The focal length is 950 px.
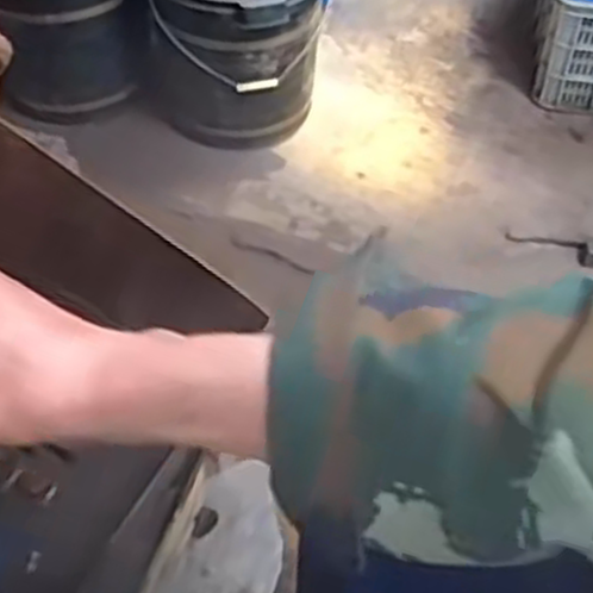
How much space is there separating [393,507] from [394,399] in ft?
0.132

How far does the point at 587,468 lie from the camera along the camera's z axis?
14.30 inches

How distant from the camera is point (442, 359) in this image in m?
0.371

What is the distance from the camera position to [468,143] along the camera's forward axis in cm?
200.7

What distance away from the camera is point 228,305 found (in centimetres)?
58.1

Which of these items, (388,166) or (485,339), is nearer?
(485,339)

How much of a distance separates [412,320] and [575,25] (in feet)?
5.573

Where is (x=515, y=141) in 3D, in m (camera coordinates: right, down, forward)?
(0.471, -0.337, 2.015)

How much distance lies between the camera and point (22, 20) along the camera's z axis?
1.766m

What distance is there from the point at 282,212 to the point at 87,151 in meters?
0.437

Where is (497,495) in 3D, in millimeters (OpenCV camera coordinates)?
(76, 74, 369)

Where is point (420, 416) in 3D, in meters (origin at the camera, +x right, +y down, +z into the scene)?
(0.047, 0.044, 0.370)

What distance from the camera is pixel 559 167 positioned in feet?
6.422

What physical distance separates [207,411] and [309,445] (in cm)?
4.2

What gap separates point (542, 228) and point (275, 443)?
155.2cm

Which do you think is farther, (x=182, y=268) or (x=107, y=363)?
(x=182, y=268)

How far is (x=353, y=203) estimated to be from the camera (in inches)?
72.87

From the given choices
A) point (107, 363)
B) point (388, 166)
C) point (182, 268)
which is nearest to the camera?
point (107, 363)

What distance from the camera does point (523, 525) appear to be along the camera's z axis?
0.364 meters

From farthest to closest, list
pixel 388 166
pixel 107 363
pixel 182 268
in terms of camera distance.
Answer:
pixel 388 166 → pixel 182 268 → pixel 107 363

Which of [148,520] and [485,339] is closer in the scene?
[485,339]

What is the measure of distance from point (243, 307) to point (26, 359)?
0.728 feet

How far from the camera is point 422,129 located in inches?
80.46
